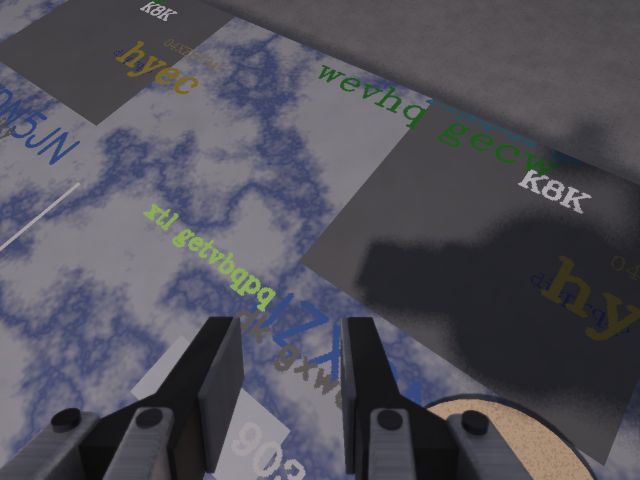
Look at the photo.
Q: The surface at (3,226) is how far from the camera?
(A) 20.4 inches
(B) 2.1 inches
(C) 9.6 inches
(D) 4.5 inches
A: (C)
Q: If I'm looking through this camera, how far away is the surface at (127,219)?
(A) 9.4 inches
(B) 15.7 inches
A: (A)
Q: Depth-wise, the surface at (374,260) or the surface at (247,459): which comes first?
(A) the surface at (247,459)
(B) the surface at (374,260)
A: (A)
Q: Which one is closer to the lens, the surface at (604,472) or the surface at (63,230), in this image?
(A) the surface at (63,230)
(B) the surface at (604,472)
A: (B)
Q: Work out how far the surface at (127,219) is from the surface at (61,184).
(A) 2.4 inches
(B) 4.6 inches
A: (A)
